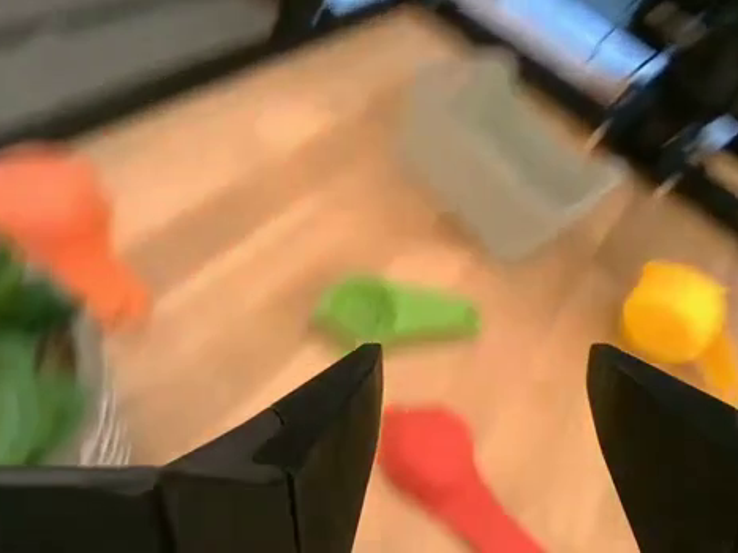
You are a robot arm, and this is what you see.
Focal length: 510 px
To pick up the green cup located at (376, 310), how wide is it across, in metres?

0.046 m.

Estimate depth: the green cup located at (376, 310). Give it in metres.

0.383 m.

